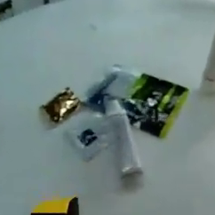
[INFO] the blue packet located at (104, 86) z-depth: 33.2 centimetres
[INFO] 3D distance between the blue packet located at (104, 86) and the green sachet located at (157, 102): 9.9 centimetres
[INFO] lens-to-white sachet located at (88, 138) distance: 26.2 centimetres
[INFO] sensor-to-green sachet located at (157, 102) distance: 29.1 centimetres
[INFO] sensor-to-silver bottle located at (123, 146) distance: 21.5 centimetres
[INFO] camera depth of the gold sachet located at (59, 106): 31.0 centimetres
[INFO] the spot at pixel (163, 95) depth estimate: 30.1 centimetres
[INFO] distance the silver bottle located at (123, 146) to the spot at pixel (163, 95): 13.1 centimetres
